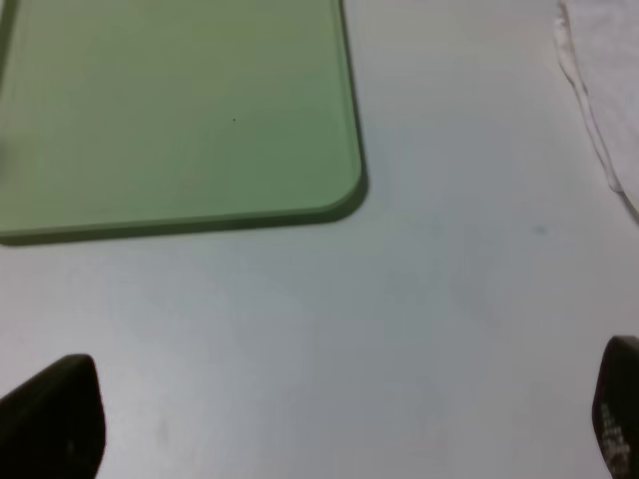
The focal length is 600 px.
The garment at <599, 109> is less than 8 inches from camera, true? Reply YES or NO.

NO

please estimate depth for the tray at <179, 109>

17.0 inches

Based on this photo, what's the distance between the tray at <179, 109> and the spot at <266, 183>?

3.5 inches

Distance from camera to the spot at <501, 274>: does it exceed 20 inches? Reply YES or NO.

NO

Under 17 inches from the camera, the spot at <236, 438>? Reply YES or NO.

YES

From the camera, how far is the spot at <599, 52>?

17.3 inches

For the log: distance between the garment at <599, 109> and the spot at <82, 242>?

14.1 inches

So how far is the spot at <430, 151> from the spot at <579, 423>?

13.3 inches

